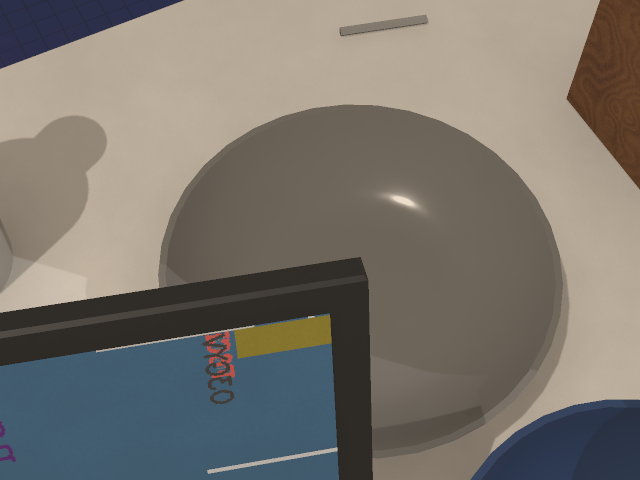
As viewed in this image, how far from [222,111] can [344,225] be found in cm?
8.9

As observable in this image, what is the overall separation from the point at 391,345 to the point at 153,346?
0.236 meters

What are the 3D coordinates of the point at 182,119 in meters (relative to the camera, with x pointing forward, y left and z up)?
(0.527, 0.067, 0.059)

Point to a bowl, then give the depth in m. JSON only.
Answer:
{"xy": [414, 242], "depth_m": 0.489}

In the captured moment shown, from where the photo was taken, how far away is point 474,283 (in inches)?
18.70

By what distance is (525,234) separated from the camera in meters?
0.467

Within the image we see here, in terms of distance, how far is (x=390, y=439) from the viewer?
0.420m

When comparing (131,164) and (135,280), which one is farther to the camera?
(131,164)

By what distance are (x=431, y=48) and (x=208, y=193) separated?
0.503ft

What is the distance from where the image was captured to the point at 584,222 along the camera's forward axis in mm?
501

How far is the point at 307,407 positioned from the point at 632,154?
0.296 m

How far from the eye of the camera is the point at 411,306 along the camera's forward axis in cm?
47.2

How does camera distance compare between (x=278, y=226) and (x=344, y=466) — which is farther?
(x=278, y=226)

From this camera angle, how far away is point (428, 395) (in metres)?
0.445

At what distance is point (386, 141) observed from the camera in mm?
495

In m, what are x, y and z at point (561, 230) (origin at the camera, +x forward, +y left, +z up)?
(0.498, -0.111, 0.004)

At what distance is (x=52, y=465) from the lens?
0.255m

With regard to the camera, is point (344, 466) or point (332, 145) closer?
point (344, 466)
